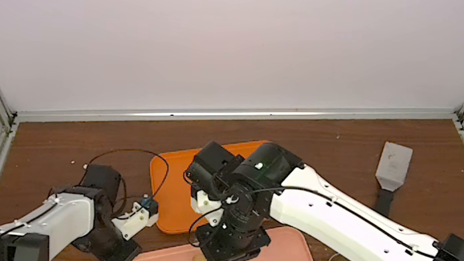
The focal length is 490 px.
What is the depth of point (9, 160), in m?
1.168
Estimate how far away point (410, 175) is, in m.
1.122
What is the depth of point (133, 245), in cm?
88.1
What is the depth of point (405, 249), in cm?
51.1
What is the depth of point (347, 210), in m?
0.544
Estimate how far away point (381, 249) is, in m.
0.516
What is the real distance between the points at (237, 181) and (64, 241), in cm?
25.1
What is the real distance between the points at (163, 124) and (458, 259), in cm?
86.1
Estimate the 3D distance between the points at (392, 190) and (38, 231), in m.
0.798
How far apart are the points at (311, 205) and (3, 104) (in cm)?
96.7
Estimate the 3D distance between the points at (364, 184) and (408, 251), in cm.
60.8
